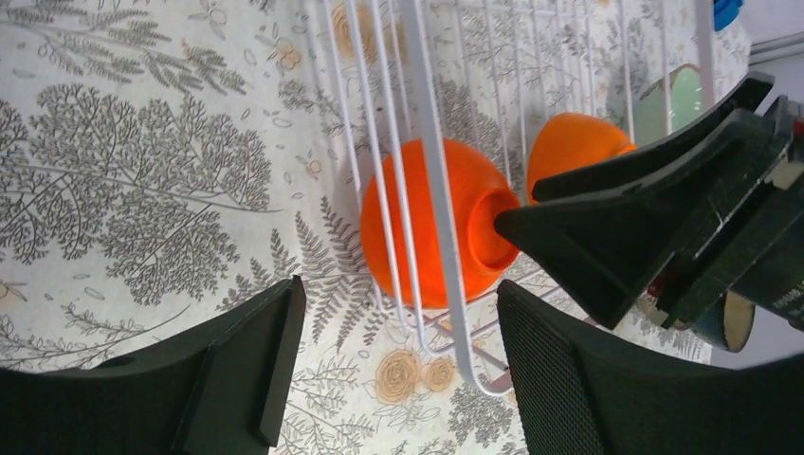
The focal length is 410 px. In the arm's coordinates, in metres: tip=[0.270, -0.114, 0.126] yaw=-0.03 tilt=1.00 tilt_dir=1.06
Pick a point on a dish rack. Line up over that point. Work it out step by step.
Dish rack: at (465, 350)
Spot straight below the gripper: (284, 258)
Offset right in the picture ≈ 0.040 m
Offset up in the picture ≈ -0.034 m
Picture right, in the arm's axes = (cos(yaw), sin(yaw)) = (cos(-0.03), sin(-0.03)) = (1.000, -0.030)
Picture up, in the arm's axes = (-sin(yaw), cos(yaw)) = (0.030, 1.000)
Move = offset right × picture right + offset up × picture up = 0.040 × (1.000, -0.030) + (-0.034) × (0.030, 1.000) = (0.039, -0.035) m
Target = tip + move = (0.270, -0.114) + (0.039, -0.035) = (0.309, -0.149) m
Length of the move = √(0.039² + (-0.035)²) = 0.052 m
Lined up to begin with (within 0.02 m)? 0.052 ≥ 0.02, so no
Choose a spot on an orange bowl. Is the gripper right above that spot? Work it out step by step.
Orange bowl: at (484, 196)
Spot straight below the gripper: (284, 258)
Offset right in the picture ≈ 0.080 m
Offset up in the picture ≈ 0.036 m
Picture right, in the arm's axes = (cos(yaw), sin(yaw)) = (cos(-0.03), sin(-0.03)) = (1.000, -0.030)
Picture up, in the arm's axes = (-sin(yaw), cos(yaw)) = (0.030, 1.000)
Move = offset right × picture right + offset up × picture up = 0.080 × (1.000, -0.030) + 0.036 × (0.030, 1.000) = (0.081, 0.034) m
Target = tip + move = (0.270, -0.114) + (0.081, 0.034) = (0.351, -0.080) m
Length of the move = √(0.081² + 0.034²) = 0.088 m
Lined up (within 0.02 m)? 0.088 ≥ 0.02, so no
